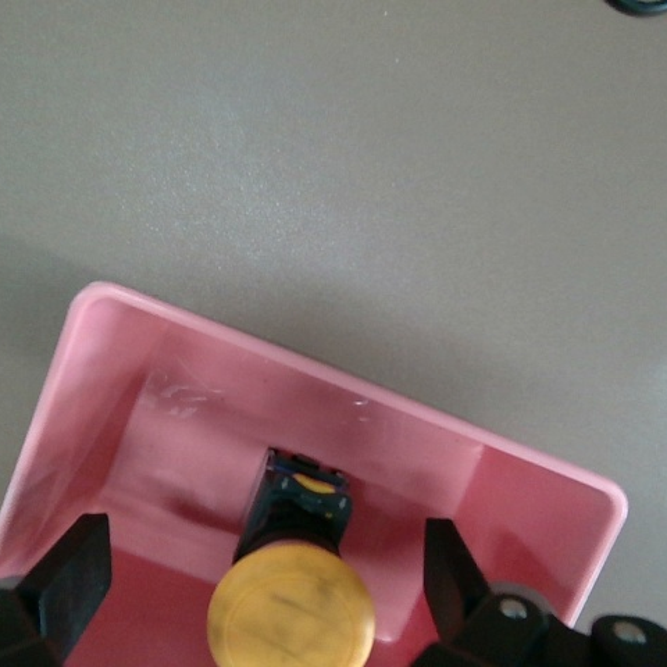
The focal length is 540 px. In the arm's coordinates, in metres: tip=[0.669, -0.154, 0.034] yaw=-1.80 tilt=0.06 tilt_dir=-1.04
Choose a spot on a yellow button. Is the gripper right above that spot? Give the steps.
Yellow button: pixel (291, 605)
Spot straight below the gripper: (272, 531)
Gap right in the image ≈ 0.004 m
Gap up in the image ≈ 0.002 m
Image right, in the arm's axes = (cos(yaw), sin(yaw)) = (cos(-1.80), sin(-1.80)) = (-0.227, -0.974)
Image up, in the arm's axes = (-sin(yaw), cos(yaw)) = (0.974, -0.227)
Move = gap right × image right + gap up × image up = 0.004 × (-0.227, -0.974) + 0.002 × (0.974, -0.227) = (0.001, -0.004) m
New position = tip + move = (0.669, -0.154) + (0.001, -0.004) = (0.670, -0.158) m
Distance to move = √(0.001² + (-0.004)²) = 0.004 m
Lined up (within 0.02 m)? 0.004 < 0.02, so yes
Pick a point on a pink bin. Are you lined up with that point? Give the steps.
Pink bin: pixel (163, 403)
Spot straight below the gripper: (272, 531)
Gap right in the image ≈ -0.040 m
Gap up in the image ≈ 0.033 m
Image right, in the arm's axes = (cos(yaw), sin(yaw)) = (cos(-1.80), sin(-1.80)) = (-0.227, -0.974)
Image up, in the arm's axes = (-sin(yaw), cos(yaw)) = (0.974, -0.227)
Move = gap right × image right + gap up × image up = -0.040 × (-0.227, -0.974) + 0.033 × (0.974, -0.227) = (0.041, 0.031) m
New position = tip + move = (0.669, -0.154) + (0.041, 0.031) = (0.710, -0.123) m
Distance to move = √(0.041² + 0.031²) = 0.051 m
Lined up (within 0.02 m)? 0.051 ≥ 0.02, so no
